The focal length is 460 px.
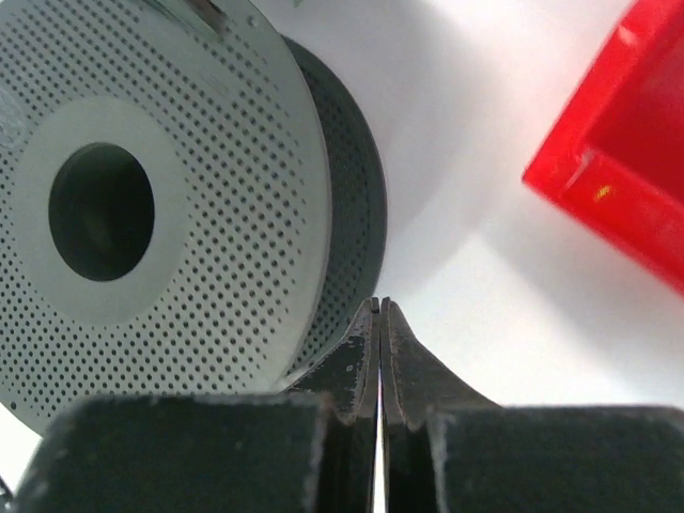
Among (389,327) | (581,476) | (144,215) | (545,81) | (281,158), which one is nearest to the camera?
(581,476)

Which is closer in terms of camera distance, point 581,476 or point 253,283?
point 581,476

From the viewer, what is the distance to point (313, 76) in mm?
211

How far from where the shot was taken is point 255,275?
0.162m

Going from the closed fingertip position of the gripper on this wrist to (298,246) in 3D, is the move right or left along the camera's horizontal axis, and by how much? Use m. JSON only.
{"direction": "left", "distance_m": 0.027}

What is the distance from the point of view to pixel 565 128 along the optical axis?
0.131 meters

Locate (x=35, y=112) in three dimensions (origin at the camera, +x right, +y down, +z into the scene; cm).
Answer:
(-12.4, -5.8, 19.8)

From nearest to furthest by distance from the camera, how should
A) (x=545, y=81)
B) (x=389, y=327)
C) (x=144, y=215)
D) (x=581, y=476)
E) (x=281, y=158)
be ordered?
(x=581, y=476) → (x=389, y=327) → (x=281, y=158) → (x=545, y=81) → (x=144, y=215)

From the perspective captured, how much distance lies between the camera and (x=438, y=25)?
19.9cm

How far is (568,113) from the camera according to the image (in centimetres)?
12.8

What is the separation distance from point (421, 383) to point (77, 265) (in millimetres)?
169

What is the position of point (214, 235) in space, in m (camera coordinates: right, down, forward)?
(-0.045, -0.007, 0.168)

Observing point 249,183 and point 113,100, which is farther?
point 113,100

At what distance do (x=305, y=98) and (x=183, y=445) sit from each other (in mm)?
136

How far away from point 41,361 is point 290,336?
0.387 feet

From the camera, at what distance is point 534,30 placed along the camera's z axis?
0.601 feet

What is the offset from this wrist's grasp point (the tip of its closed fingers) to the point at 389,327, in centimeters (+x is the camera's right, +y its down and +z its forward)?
(-0.1, 0.1, -3.3)

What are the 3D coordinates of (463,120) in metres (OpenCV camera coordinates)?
(0.053, -0.059, 0.196)

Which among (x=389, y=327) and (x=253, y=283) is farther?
(x=253, y=283)

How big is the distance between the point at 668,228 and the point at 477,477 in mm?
146

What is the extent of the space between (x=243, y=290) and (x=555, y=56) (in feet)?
0.507

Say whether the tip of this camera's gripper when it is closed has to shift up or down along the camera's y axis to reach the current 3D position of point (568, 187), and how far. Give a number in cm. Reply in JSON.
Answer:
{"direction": "up", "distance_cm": 4.0}

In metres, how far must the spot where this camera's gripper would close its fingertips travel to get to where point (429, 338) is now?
0.067

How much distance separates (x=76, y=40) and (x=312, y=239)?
0.127 m

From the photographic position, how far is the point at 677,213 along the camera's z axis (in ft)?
0.429

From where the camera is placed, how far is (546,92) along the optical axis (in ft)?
0.599

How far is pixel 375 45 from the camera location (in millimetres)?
210
